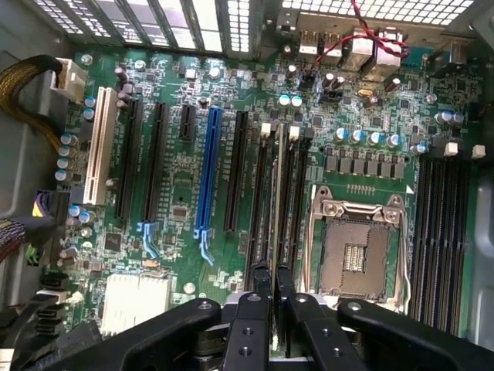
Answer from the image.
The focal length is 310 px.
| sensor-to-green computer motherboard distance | 9.2 inches. |
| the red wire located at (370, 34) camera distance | 8.0 inches. |
